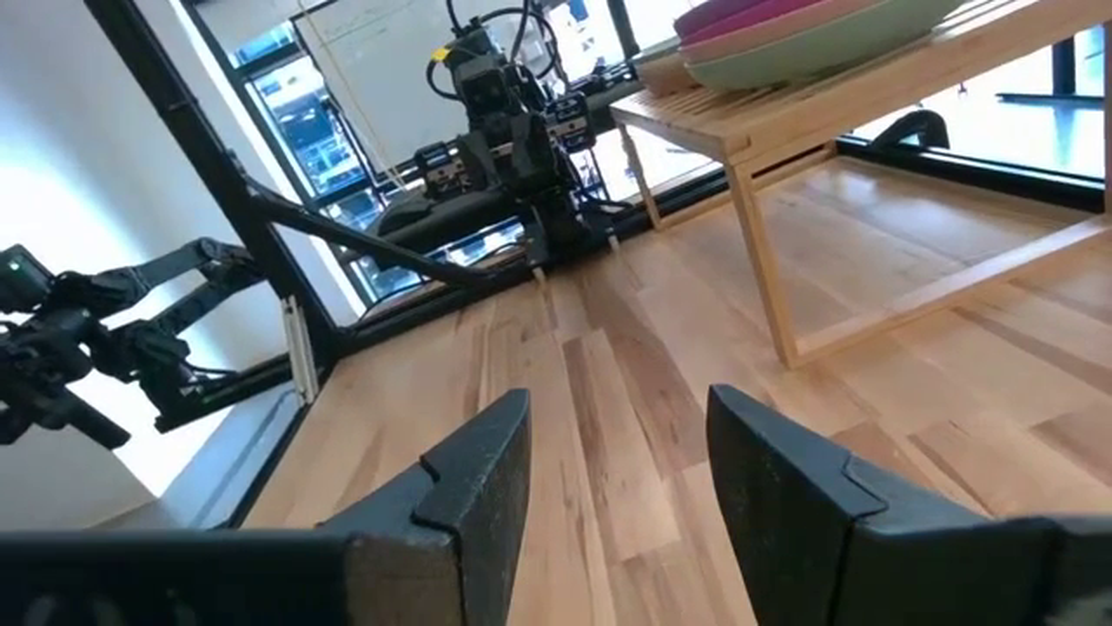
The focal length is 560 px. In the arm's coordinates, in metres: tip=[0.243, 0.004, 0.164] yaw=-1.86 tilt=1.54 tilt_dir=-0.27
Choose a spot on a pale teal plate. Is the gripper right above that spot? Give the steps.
Pale teal plate: at (852, 40)
Where the gripper would land: below the picture
Offset right in the picture: about 0.171 m
Offset up in the picture: about 0.263 m
Picture right, in the arm's axes = (cos(yaw), sin(yaw)) = (cos(-1.86), sin(-1.86)) = (-0.285, -0.958)
Picture up, in the arm's axes = (-sin(yaw), cos(yaw)) = (0.958, -0.285)
Move = offset right * picture right + offset up * picture up = 0.171 * (-0.285, -0.958) + 0.263 * (0.958, -0.285) = (0.203, -0.239) m
New position = tip + move = (0.243, 0.004) + (0.203, -0.239) = (0.446, -0.235) m
Length of the move = sqrt(0.203^2 + (-0.239)^2) = 0.314 m
Lined up (within 0.02 m)? 0.314 >= 0.02, so no
